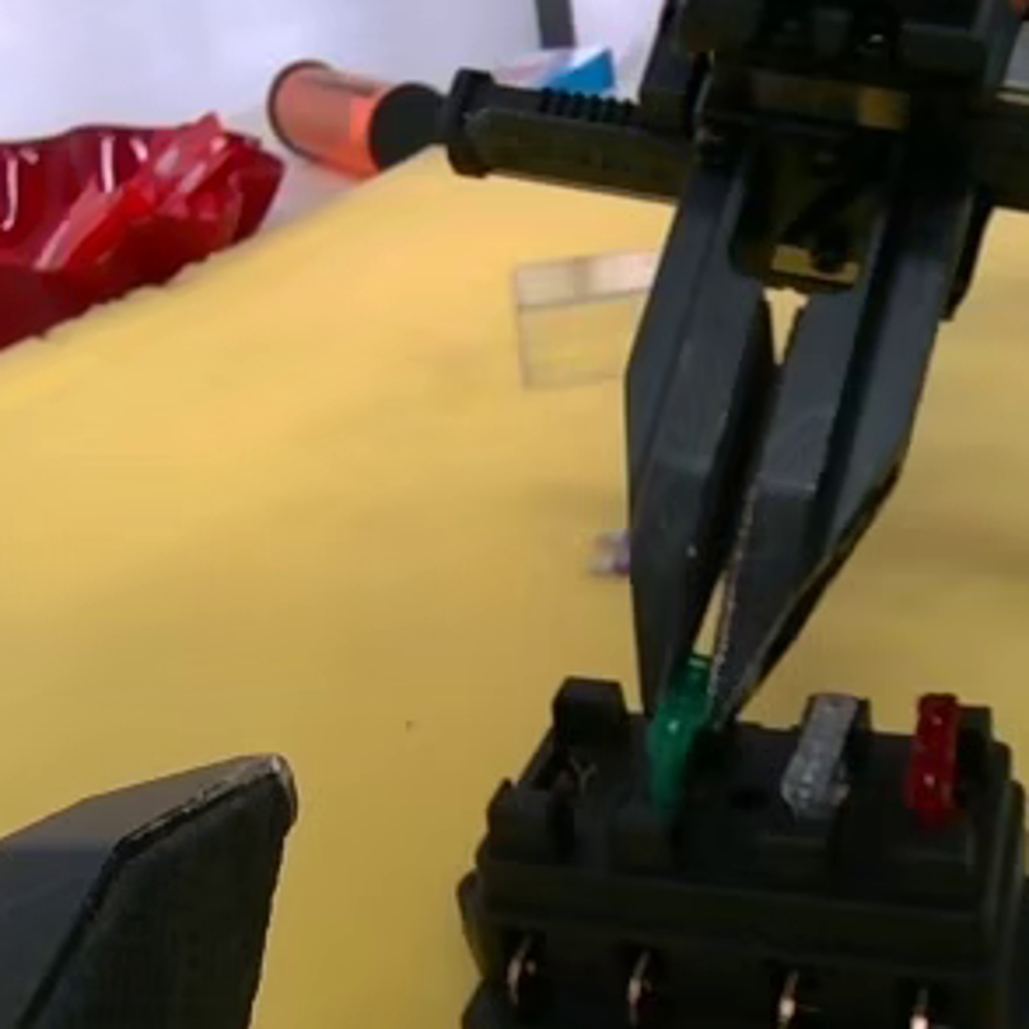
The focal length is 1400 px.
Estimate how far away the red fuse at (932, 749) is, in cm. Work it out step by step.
True size ≈ 1.4 cm
Edge pixels: (932, 698), (932, 827)
Size in the image = 827 − 698 = 129 px
Depth = focal length × true size / size in the image = 1400 × 1.4 / 129 = 15.2 cm
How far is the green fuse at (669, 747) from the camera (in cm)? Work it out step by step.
True size ≈ 1.8 cm
Edge pixels: (652, 799), (701, 656)
Size in the image = √((701 − 652)² + (799 − 656)²) = 151 px
Depth = focal length × true size / size in the image = 1400 × 1.8 / 151 = 16.7 cm
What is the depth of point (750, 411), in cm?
16.8
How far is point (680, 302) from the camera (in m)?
0.17
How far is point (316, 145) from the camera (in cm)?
68.2
